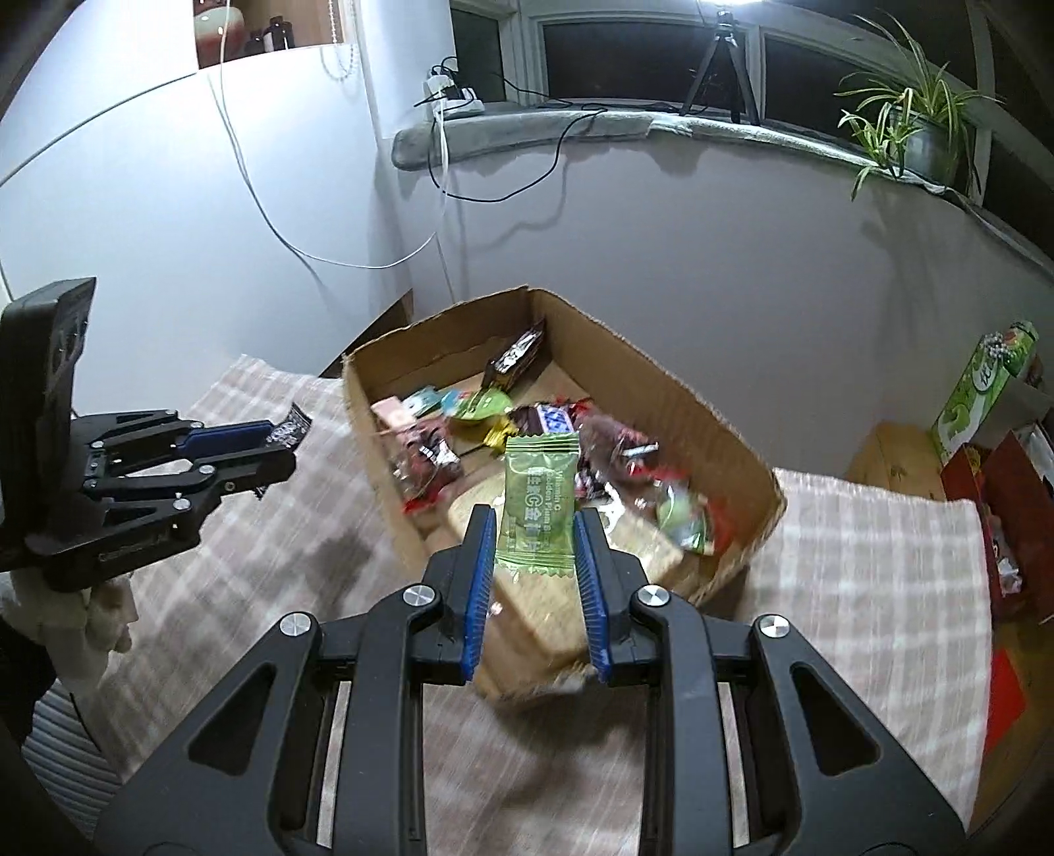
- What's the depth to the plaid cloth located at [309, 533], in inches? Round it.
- The camera is 10in from the plaid cloth located at [309, 533].
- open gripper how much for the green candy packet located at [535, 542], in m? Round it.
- Looks like 0.02m.
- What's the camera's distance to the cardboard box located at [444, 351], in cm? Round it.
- The depth is 32cm.
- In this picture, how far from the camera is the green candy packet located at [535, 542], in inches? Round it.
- Around 5in.
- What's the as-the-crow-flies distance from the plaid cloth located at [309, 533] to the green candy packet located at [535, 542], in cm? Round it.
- Around 20cm, point to point.
